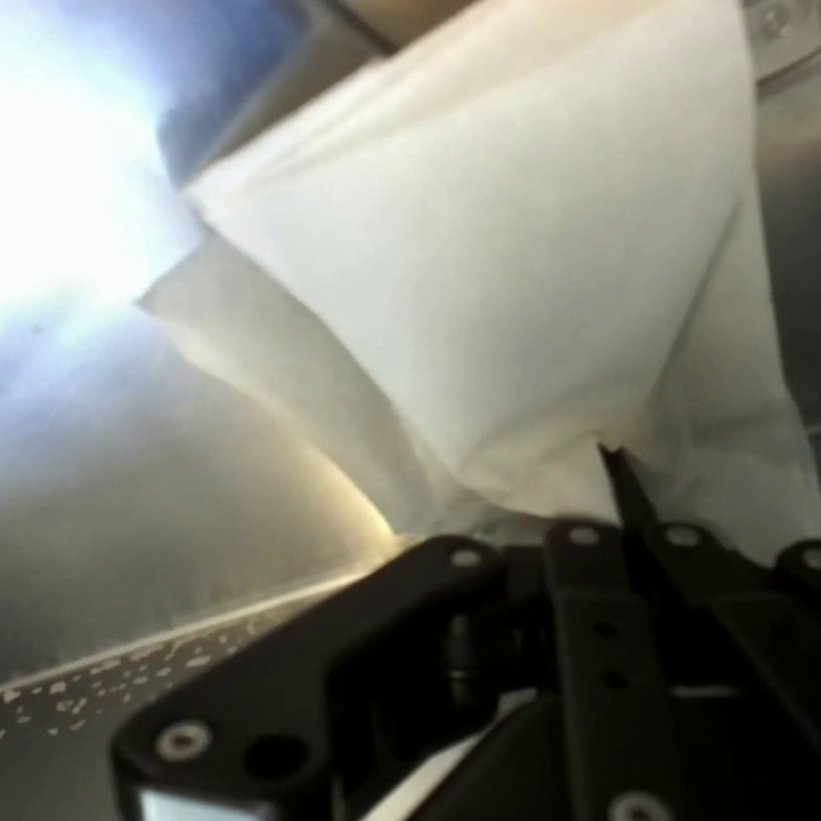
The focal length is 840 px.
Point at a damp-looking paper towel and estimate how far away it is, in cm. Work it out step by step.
Position in the image: (472, 286)
Edges: (165, 278), (767, 278)
Apparent size = 767 - 165 = 602 px
True size ~ 9.6 cm
Depth = focal length * true size / apparent size = 840 * 9.6 / 602 = 13.4 cm
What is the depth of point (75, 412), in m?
0.143
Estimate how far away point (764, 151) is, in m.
0.130
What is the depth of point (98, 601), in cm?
17.9
